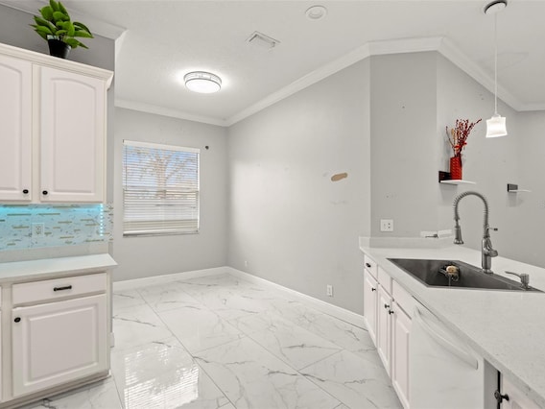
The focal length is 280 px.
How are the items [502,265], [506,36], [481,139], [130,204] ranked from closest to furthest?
[502,265] → [506,36] → [481,139] → [130,204]

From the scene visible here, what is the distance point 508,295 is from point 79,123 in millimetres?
2828

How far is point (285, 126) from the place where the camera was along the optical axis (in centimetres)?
391

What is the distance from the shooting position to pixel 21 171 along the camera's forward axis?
1881 mm

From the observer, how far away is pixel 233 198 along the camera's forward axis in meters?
5.04

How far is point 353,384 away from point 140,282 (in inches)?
134

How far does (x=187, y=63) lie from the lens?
3.12 metres

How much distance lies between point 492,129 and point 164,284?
447 centimetres

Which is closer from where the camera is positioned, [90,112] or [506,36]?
[90,112]

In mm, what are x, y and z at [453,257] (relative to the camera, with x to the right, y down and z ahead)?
(1400, 412, 2220)

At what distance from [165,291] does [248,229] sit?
1.54 meters

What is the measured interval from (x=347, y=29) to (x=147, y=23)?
5.76 ft

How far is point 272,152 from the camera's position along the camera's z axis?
416cm

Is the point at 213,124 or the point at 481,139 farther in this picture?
the point at 213,124

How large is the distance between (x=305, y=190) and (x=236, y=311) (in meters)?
1.70

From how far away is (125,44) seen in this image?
274cm

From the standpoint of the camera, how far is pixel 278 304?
3.59 meters

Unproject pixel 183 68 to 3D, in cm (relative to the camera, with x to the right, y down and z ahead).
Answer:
(-102, -156, 323)

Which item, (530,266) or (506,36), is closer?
(530,266)

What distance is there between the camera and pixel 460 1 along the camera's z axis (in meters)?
2.20

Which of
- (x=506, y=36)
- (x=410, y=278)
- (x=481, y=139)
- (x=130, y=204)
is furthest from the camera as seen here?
(x=130, y=204)

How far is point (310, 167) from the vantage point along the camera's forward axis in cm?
354

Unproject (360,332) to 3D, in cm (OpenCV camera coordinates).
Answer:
(86, 126, 281)
